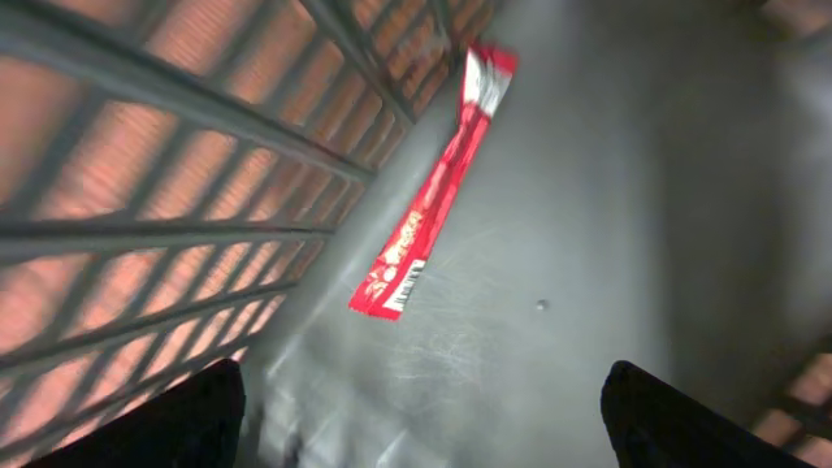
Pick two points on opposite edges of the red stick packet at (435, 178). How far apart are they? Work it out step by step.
Physical size: about 15.9 cm
Edge pixels: (372, 316), (497, 47)
Size in pixels = sqrt((497 - 372)^2 + (316 - 47)^2) = 297 px
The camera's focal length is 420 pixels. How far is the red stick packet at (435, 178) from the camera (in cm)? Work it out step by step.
Distance = focal length * physical size / size in pixels = 420 * 15.9 / 297 = 22.5 cm
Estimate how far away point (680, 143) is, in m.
0.220
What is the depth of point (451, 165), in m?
0.225
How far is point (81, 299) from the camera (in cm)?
10.0
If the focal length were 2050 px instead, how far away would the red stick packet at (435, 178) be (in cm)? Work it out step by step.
Distance = focal length * physical size / size in pixels = 2050 * 15.9 / 297 = 109.7 cm
